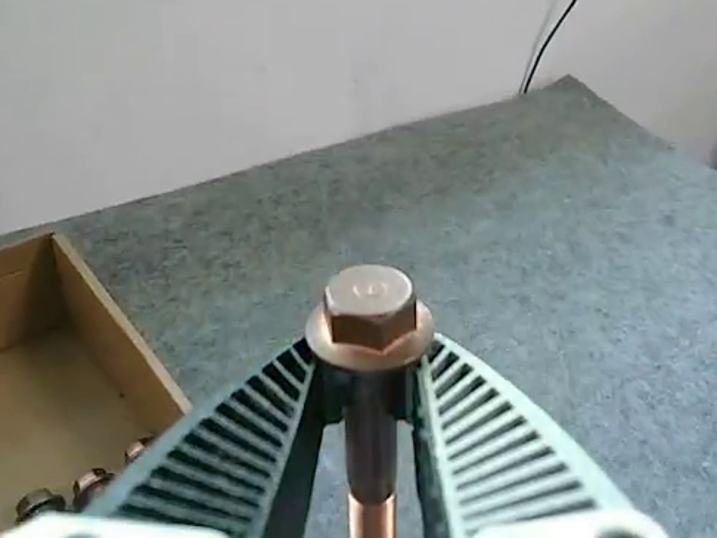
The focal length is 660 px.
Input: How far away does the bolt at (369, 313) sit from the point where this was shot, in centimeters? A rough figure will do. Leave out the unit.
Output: 10
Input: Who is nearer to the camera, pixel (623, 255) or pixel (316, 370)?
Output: pixel (316, 370)
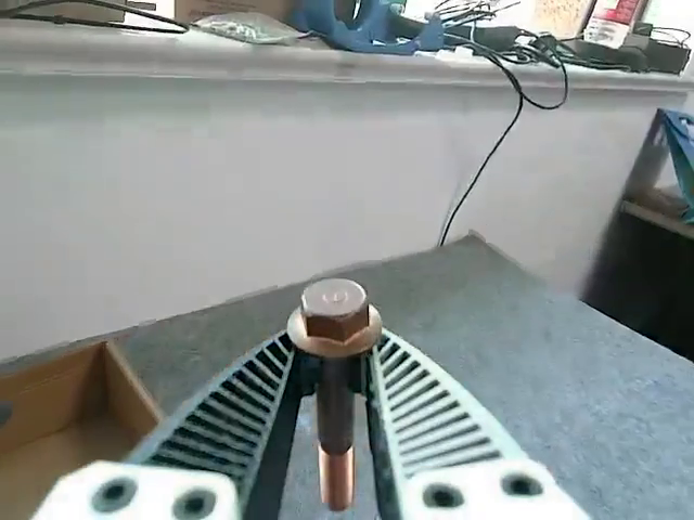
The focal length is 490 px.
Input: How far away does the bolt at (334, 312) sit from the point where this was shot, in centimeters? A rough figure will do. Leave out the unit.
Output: 11
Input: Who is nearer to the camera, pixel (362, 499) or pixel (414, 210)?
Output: pixel (362, 499)
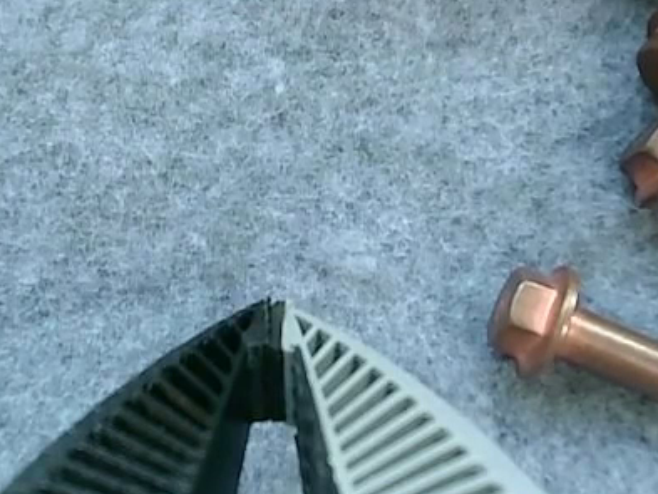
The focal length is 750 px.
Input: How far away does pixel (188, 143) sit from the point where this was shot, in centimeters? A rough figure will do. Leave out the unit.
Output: 15
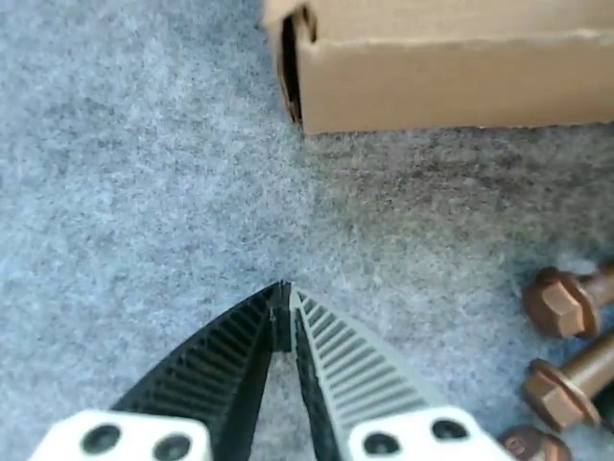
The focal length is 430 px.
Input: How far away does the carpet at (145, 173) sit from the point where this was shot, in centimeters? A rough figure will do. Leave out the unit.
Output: 12
